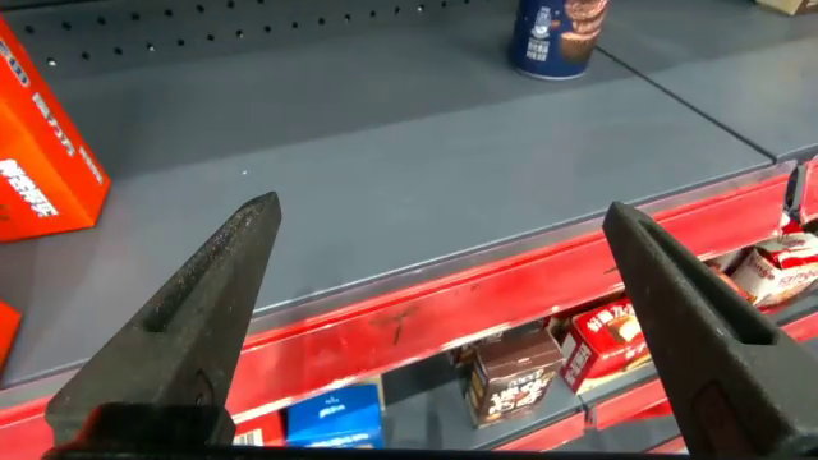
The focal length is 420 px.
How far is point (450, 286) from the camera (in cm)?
20.1
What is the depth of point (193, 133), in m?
0.281
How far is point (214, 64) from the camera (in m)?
0.350
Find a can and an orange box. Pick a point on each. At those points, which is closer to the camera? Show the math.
Can: pixel (557, 24), depth ≈ 30.4 cm
Orange box: pixel (55, 183), depth ≈ 19.8 cm
Depths: 19.8 < 30.4
Closer: orange box
